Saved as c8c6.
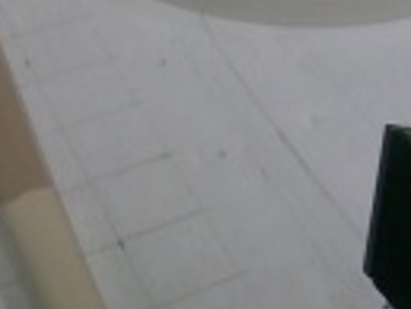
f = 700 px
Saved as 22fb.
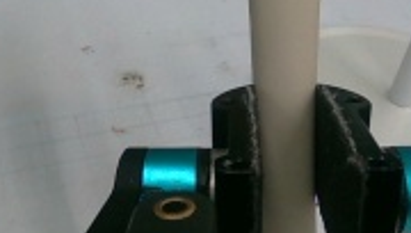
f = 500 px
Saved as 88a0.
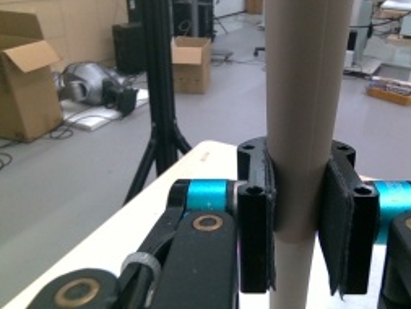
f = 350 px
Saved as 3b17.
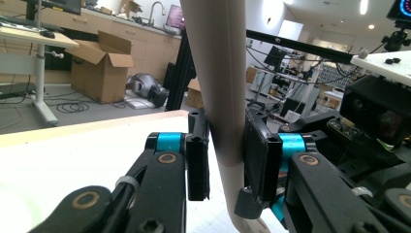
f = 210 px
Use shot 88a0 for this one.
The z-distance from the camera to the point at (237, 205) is 8 centimeters.
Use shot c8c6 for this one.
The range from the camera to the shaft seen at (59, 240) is 16 centimeters.
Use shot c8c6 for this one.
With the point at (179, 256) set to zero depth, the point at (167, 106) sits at 3 centimeters.
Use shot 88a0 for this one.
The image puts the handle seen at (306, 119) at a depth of 8 centimeters.
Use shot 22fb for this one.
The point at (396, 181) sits 7 centimeters from the camera.
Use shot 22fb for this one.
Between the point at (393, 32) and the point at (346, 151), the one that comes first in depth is the point at (346, 151).
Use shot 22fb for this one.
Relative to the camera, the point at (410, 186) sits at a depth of 7 centimeters.
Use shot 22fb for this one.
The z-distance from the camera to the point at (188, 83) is 37 centimeters.
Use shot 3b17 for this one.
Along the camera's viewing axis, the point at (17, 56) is 149 centimeters out.
